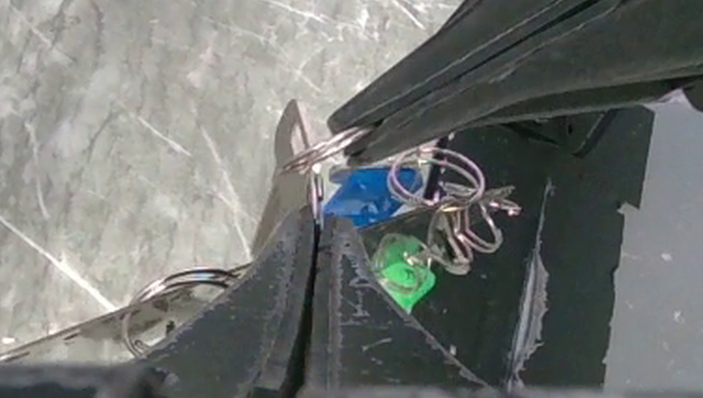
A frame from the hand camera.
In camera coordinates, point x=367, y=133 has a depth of 162 mm.
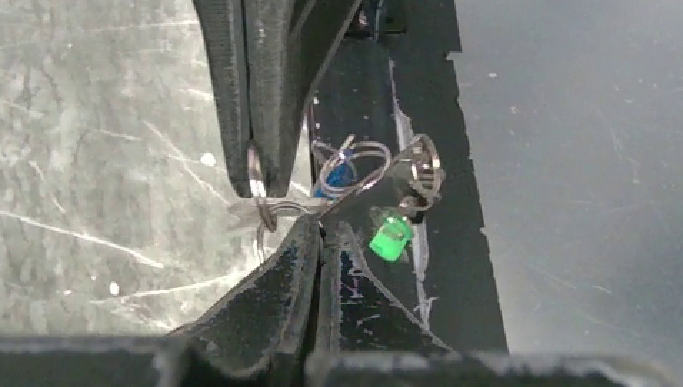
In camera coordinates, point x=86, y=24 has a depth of 467 mm.
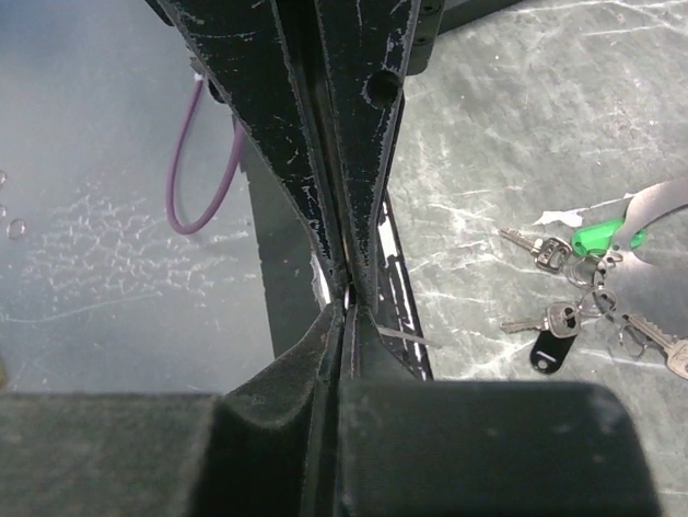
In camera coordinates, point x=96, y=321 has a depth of 455 mm.
